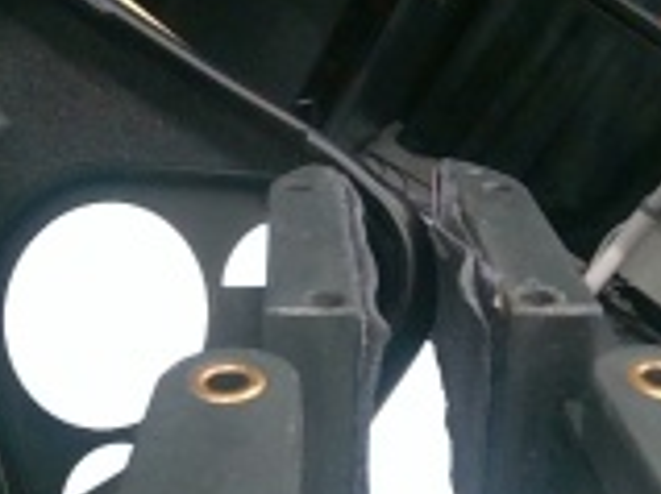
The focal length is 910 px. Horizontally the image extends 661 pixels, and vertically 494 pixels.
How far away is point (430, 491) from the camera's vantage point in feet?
1.242

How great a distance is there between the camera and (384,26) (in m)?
1.600

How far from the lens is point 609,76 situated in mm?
2084

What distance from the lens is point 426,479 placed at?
38.2cm

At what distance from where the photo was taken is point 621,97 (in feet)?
6.853

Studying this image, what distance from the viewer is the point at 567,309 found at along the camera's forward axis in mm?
78

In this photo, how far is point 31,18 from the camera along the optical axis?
0.143 meters

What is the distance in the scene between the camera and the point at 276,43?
5.574 ft
